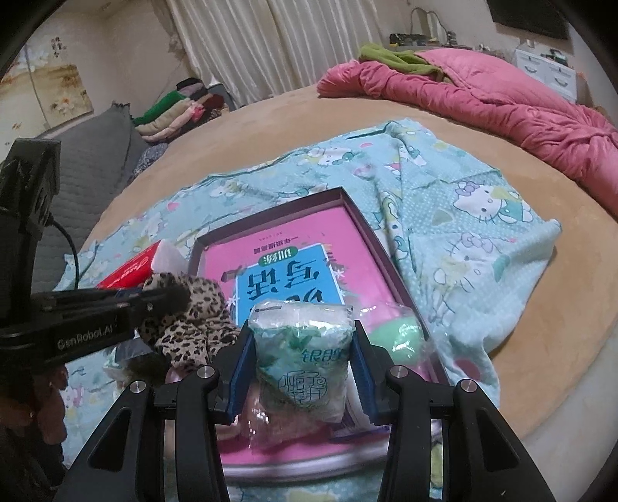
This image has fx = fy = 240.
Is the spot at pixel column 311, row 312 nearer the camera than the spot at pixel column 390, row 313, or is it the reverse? The spot at pixel column 311, row 312.
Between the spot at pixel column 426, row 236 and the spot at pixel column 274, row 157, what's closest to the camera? The spot at pixel column 426, row 236.
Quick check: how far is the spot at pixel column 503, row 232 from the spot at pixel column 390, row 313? 195 millimeters.
